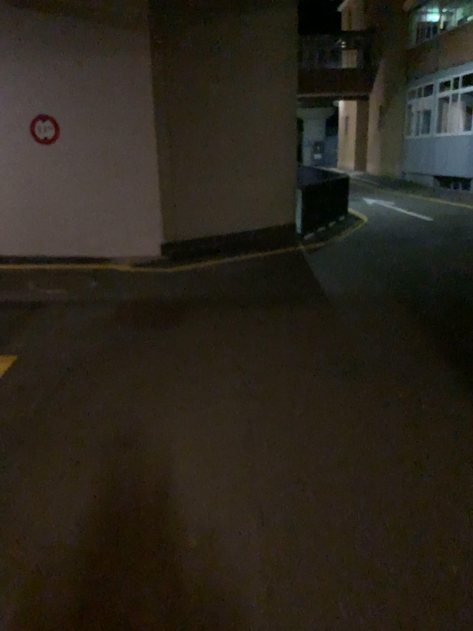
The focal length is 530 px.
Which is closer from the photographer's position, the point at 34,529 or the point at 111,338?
the point at 34,529

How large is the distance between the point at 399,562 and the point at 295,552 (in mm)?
385

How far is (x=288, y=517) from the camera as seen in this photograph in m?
2.24

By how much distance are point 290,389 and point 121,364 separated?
50.7 inches

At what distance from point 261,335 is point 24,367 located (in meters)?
1.87

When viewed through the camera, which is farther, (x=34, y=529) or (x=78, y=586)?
(x=34, y=529)

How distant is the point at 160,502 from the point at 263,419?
3.03 feet

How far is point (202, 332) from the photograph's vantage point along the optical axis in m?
4.58

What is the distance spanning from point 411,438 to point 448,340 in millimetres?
1672

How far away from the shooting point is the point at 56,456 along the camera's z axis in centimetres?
272

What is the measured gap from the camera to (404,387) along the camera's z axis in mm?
3436

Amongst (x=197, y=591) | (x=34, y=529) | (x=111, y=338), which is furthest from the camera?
(x=111, y=338)

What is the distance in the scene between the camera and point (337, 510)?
7.49 ft

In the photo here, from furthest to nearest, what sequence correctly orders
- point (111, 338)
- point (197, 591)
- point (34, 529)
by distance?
point (111, 338), point (34, 529), point (197, 591)

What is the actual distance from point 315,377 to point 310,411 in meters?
0.51

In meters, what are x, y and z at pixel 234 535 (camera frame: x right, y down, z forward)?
(-0.01, 0.91, 2.14)

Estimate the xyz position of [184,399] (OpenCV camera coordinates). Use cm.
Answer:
(-32, 57, 336)

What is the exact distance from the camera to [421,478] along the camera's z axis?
2.48 m

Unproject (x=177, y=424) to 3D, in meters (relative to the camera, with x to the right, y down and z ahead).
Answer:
(-0.33, 0.66, 3.04)

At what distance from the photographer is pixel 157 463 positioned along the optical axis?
264 cm

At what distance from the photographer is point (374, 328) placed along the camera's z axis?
15.0 ft

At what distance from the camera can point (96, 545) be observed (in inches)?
82.4
